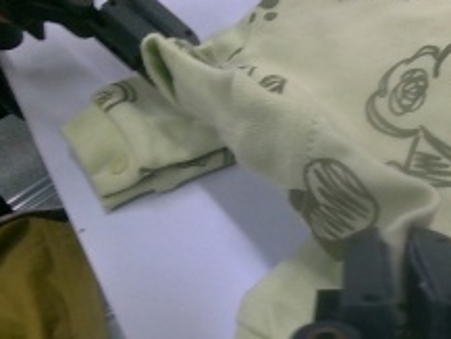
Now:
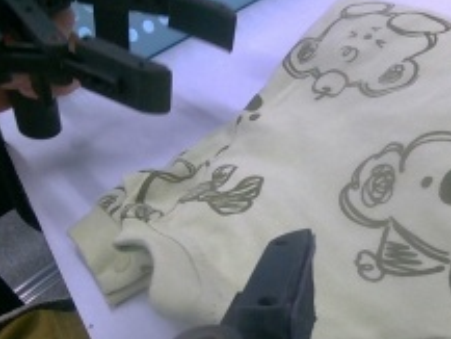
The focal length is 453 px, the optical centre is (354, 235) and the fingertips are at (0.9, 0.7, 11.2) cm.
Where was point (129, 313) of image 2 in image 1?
[128, 217]
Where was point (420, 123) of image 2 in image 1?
out of view
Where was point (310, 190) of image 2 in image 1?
[333, 98]
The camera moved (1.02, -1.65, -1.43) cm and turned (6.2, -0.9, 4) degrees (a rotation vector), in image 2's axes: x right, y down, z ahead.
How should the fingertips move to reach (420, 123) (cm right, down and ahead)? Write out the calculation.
In image 1: out of view, so can't triangulate
Depth ≈ 20.1 cm
Right of the camera = (x − centre x) × depth / focal length = (420 − 354) × 20.1 / 453 = 2.9 cm
Down from the camera = (y − centre y) × depth / focal length = (123 − 235) × 20.1 / 453 = -5.0 cm
Offset = (right, down, depth) − fingertips = (2.9, -5.0, 20.1) − (0.9, 0.7, 11.2) = (2.0, -5.7, 8.9) cm
Between the fingers? no
